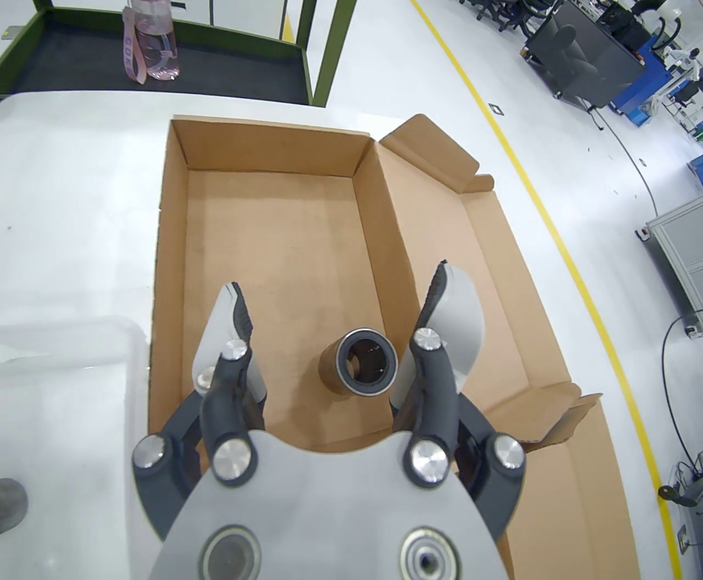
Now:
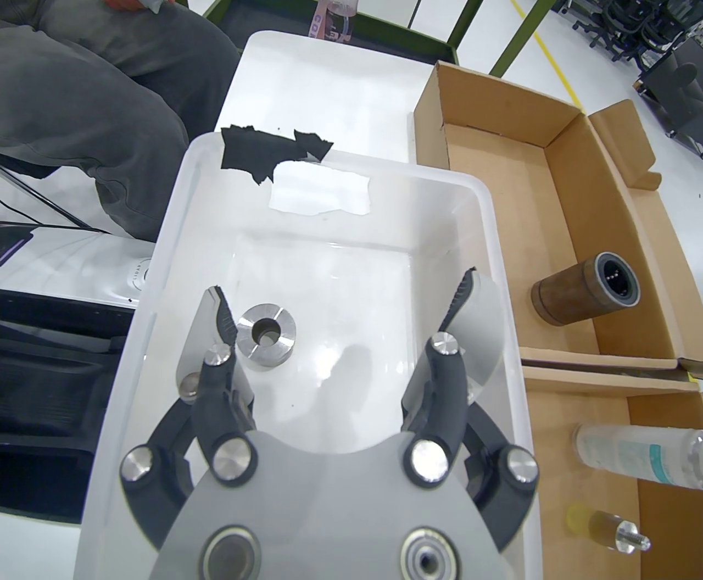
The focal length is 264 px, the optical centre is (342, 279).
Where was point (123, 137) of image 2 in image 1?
out of view
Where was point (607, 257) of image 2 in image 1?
[358, 336]
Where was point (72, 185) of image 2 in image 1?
out of view
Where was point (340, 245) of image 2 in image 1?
[71, 370]
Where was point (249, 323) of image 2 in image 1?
out of view
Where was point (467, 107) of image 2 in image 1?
[239, 155]
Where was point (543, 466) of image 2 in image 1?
hidden
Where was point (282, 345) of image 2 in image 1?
out of view
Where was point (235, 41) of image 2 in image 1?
[42, 81]
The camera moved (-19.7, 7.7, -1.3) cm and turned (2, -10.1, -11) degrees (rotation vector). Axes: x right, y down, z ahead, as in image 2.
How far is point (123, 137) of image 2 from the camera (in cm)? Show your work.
In image 1: out of view, so can't triangulate
Estimated depth ≈ 36.1 cm
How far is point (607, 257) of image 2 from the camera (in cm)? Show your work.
In image 1: (358, 336)
Lens distortion: too large to triangulate
Estimated depth ≈ 21.6 cm
